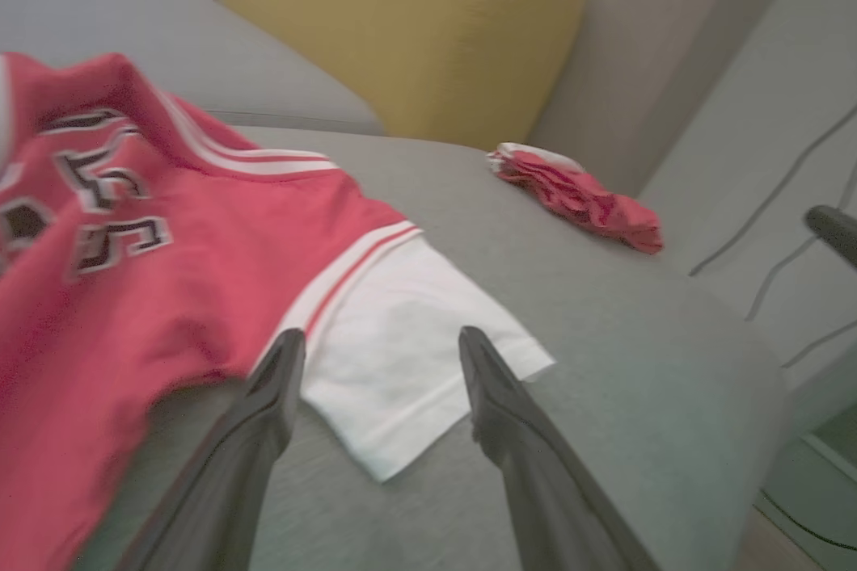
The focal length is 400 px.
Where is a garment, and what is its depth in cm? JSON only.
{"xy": [605, 212], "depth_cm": 37.7}
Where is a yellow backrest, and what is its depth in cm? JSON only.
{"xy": [450, 63], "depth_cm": 62.5}
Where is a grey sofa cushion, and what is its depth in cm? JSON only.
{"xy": [196, 47], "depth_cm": 54.4}
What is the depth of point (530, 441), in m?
0.07
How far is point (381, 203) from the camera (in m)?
0.27
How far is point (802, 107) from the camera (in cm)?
65.6
